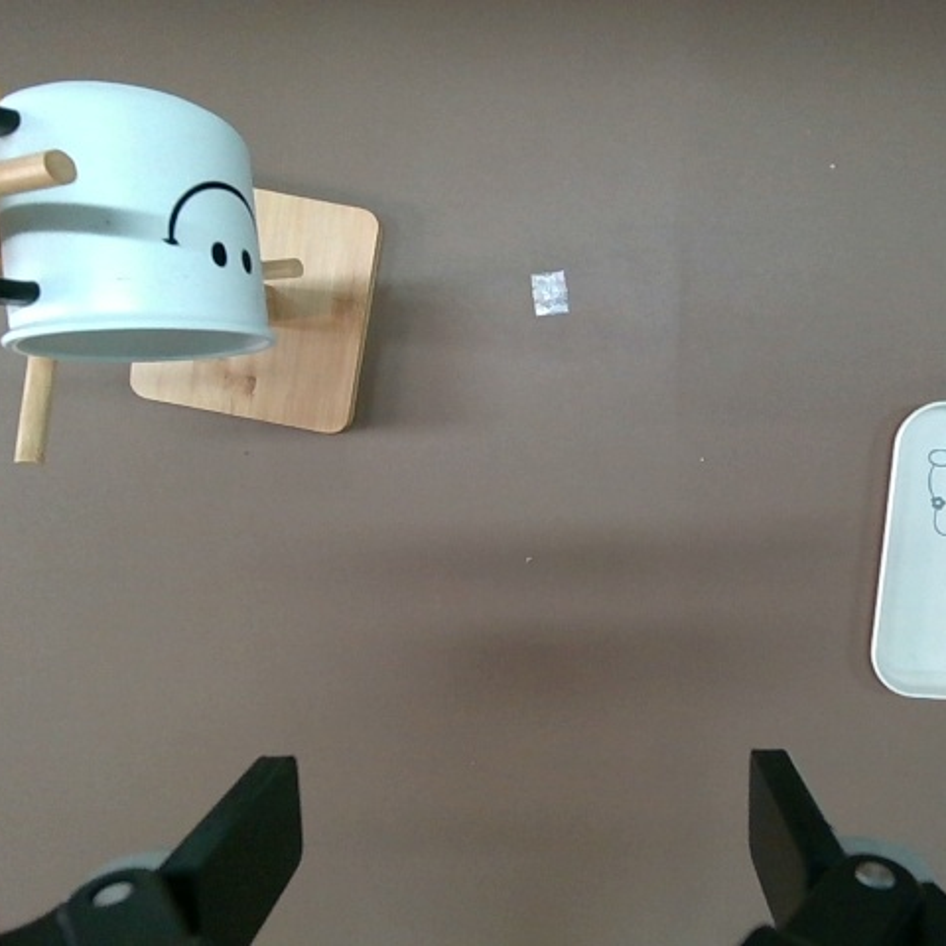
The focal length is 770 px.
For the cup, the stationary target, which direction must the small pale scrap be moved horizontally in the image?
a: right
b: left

b

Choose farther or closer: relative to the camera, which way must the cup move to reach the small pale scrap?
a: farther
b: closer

a

